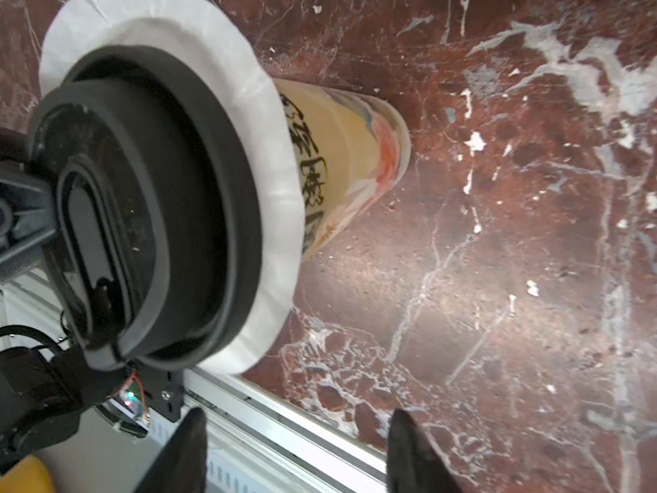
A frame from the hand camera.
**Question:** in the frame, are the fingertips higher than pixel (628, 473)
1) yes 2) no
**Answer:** 1)

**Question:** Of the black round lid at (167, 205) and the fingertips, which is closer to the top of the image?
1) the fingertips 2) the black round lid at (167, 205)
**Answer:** 2)

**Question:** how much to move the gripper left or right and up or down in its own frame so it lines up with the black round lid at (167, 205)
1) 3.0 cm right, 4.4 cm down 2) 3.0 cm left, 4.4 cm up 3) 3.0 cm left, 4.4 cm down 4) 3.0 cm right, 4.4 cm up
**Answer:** 2)

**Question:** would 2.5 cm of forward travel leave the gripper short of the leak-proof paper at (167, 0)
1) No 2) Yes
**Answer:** 2)

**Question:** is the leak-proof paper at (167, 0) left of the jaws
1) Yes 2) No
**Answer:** 1)

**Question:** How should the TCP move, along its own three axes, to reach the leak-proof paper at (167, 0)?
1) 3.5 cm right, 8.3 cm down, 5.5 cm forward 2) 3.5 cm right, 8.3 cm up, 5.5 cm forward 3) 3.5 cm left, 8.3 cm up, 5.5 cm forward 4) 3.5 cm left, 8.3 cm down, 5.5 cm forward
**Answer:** 3)

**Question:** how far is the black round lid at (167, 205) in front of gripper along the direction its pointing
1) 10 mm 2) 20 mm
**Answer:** 2)

